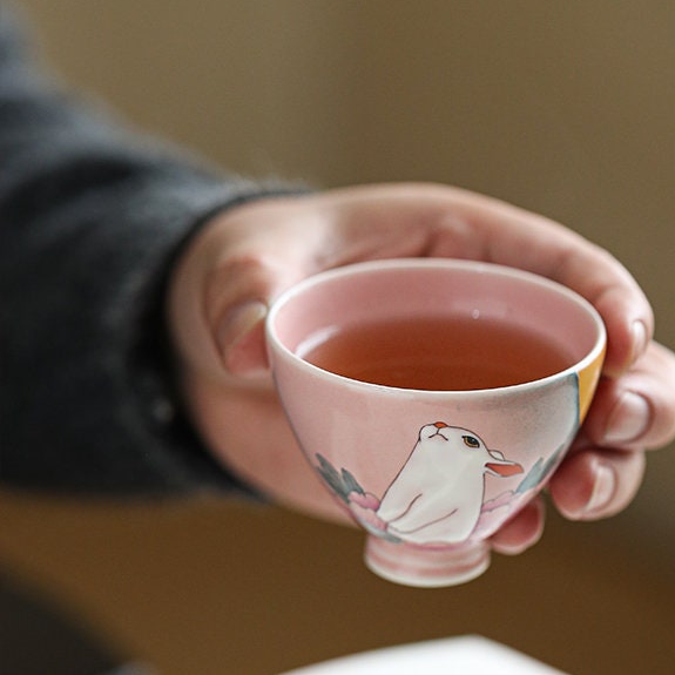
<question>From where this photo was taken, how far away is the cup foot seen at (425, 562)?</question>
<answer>Roughly 19.1 inches.</answer>
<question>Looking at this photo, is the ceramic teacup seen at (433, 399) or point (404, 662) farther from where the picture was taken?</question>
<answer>Point (404, 662).</answer>
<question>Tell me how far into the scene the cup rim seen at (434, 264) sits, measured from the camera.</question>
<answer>Roughly 19.2 inches.</answer>
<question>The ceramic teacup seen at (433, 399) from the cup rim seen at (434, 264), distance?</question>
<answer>Roughly 2.3 inches.</answer>
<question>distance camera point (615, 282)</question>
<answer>Roughly 19.4 inches.</answer>
